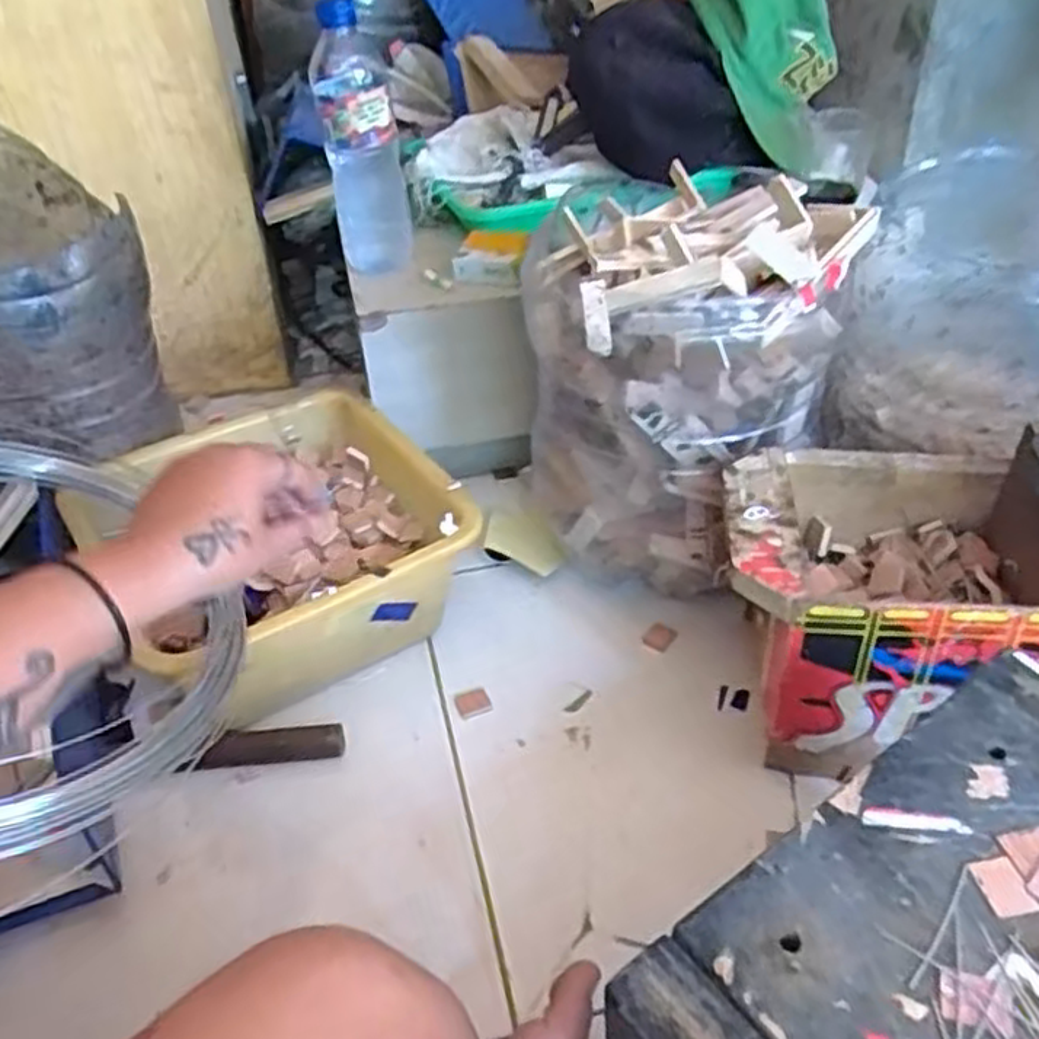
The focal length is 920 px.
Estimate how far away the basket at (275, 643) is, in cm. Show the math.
Edge pixels: (134, 661), (469, 495)
Physical size ≈ 31.2 cm
Size in the image = √((469 − 134)² + (661 − 495)²) = 374 px
Distance from the camera = focal length × physical size / size in the image = 920 × 31.2 / 374 = 76.7 cm
